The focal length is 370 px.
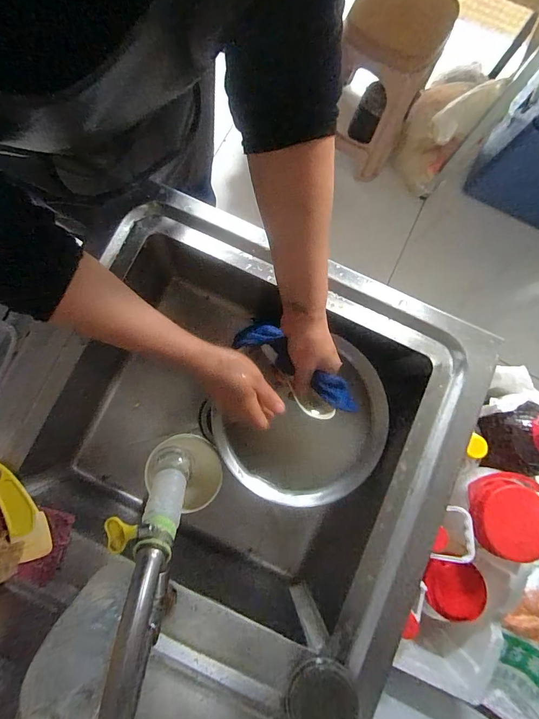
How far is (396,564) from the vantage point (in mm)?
504

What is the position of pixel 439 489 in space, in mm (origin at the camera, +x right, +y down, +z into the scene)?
(221, 168, 521)

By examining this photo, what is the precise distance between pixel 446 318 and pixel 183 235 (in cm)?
40.1

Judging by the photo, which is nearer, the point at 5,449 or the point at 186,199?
the point at 5,449

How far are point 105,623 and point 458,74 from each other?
5.794ft

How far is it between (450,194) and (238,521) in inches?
54.53

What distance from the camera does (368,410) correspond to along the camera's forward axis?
612mm

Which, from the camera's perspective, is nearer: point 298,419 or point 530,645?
point 298,419

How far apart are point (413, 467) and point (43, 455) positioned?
1.855 ft

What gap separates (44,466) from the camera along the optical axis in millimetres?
582

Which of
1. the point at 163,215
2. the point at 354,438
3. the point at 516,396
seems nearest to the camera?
the point at 163,215

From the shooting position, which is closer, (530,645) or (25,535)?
(25,535)

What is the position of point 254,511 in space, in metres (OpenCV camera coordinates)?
(-0.033, 0.279, 0.707)

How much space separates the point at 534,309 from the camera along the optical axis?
4.938 feet

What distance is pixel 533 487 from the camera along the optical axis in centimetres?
78.1

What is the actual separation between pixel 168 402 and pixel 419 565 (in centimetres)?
46.8

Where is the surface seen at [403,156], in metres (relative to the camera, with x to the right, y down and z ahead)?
(0.475, -0.736, 1.338)

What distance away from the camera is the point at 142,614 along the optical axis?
0.238 metres

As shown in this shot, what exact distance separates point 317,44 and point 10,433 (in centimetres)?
54.3

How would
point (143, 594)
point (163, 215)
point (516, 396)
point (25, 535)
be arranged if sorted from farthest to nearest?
point (516, 396) → point (163, 215) → point (25, 535) → point (143, 594)

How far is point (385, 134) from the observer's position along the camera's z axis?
3.993ft

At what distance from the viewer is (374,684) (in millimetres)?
483

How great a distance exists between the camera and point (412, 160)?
1319mm
